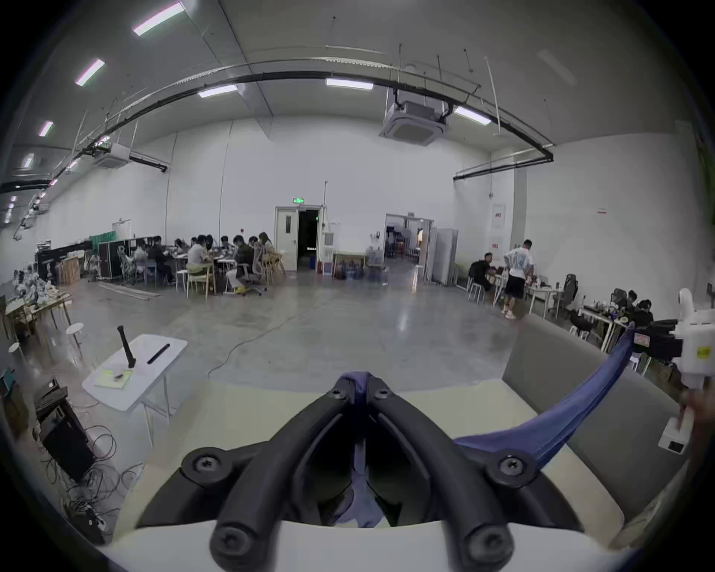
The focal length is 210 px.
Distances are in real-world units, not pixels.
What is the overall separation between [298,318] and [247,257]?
173.0 centimetres

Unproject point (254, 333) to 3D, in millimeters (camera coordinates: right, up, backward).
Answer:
(-1342, -615, -2512)

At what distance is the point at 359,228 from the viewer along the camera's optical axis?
21.154ft

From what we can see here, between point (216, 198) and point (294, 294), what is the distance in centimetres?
455.0

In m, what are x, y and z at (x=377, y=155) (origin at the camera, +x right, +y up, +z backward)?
(0.614, 4.176, -5.915)

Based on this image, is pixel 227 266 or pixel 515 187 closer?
pixel 227 266

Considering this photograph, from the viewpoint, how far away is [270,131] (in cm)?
517.3

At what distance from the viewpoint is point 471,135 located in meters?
5.249

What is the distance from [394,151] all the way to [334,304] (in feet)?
17.578

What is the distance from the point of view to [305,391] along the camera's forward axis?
165.3cm

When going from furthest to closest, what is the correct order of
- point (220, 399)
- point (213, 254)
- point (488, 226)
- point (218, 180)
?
point (488, 226) → point (218, 180) → point (213, 254) → point (220, 399)

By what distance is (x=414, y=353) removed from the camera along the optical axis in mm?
2450

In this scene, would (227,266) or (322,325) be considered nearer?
(322,325)

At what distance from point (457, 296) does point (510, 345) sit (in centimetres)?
260.9

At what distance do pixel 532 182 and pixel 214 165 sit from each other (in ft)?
35.116

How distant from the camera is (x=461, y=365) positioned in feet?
7.212

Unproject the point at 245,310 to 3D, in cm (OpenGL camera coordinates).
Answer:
(-186.7, -39.5, -319.6)

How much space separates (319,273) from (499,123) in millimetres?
6032

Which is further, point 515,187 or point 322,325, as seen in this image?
point 515,187

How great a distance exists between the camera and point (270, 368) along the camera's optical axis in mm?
1893

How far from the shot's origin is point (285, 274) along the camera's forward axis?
616.0cm

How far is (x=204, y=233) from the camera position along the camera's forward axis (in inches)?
222.71

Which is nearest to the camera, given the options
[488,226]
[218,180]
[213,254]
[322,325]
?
[322,325]
